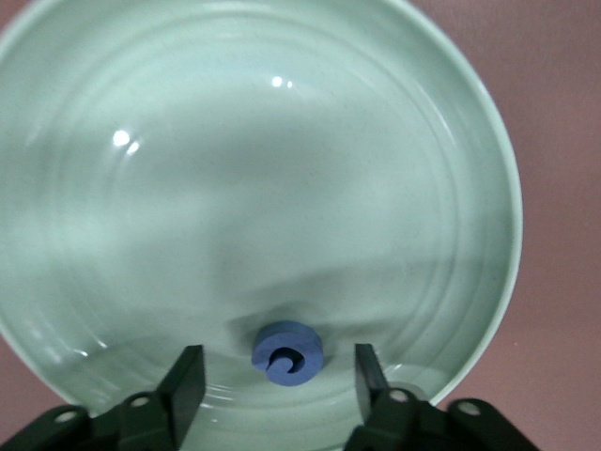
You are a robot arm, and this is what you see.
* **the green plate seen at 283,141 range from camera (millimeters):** 136
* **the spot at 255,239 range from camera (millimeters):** 150
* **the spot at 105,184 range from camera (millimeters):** 144
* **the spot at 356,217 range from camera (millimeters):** 145
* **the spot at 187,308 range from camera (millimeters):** 162
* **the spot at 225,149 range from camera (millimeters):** 138
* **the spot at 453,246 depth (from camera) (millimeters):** 143
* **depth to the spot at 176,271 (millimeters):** 156
